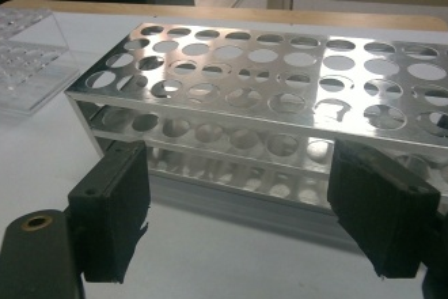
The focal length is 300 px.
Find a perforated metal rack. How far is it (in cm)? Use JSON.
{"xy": [239, 99], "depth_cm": 15.8}
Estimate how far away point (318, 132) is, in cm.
14.1
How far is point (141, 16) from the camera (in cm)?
44.5
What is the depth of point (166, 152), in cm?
20.7
